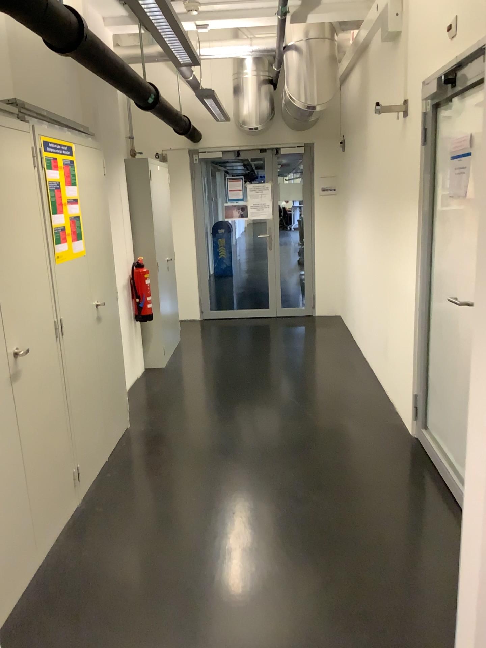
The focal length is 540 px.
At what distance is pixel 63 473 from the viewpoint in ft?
8.61

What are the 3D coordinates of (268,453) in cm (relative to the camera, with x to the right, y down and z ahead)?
(16, 83, 330)

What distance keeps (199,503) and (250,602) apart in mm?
748

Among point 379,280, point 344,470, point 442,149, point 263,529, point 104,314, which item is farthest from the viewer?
point 379,280

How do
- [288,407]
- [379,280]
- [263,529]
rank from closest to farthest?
[263,529] < [288,407] < [379,280]

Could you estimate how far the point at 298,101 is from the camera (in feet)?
15.6

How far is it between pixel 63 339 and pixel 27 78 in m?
1.67

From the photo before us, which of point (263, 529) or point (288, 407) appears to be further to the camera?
point (288, 407)

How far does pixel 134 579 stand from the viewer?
2244 millimetres

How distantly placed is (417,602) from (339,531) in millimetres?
513

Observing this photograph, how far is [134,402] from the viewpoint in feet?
13.7

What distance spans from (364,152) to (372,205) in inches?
20.1

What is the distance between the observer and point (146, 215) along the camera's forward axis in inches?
192

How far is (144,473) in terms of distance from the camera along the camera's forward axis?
3111mm

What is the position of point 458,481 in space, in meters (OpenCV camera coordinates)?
(1.07, 0.81, 2.67)

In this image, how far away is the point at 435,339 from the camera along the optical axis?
3066 mm

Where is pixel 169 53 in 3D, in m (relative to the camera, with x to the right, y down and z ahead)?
(-0.37, -1.37, 2.79)

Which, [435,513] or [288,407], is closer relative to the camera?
[435,513]

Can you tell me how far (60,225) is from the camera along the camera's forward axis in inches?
106

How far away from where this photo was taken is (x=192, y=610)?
6.77ft

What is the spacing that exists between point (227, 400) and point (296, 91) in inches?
108

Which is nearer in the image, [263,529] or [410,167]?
[263,529]

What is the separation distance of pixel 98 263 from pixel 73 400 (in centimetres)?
93
